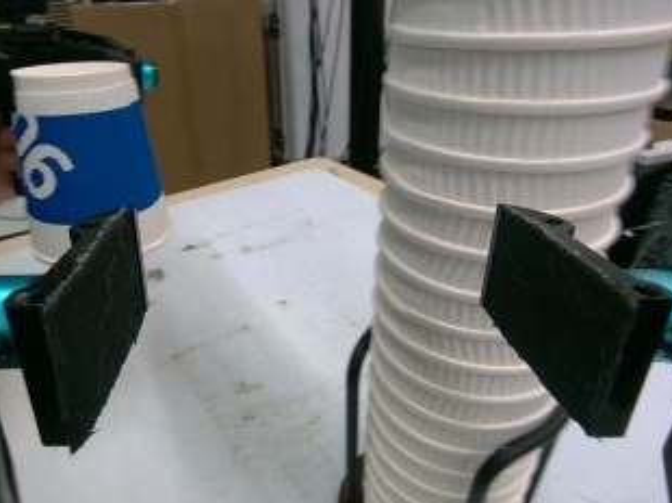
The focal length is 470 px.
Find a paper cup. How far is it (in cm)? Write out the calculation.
Pixel: (89, 176)
Edge pixels: (23, 168), (149, 149)
Span in the image = √((149 - 23)² + (168 - 149)²) = 127 px
Actual span ≈ 6.1 cm
Distance from the camera = focal length · actual span / span in the image = 470 · 6.1 / 127 = 22.6 cm
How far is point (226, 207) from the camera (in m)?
0.689
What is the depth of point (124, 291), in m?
0.094
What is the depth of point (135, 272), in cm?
10.0
